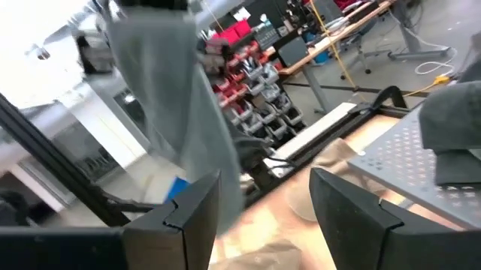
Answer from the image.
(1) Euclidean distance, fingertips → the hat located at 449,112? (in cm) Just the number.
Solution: 22.2
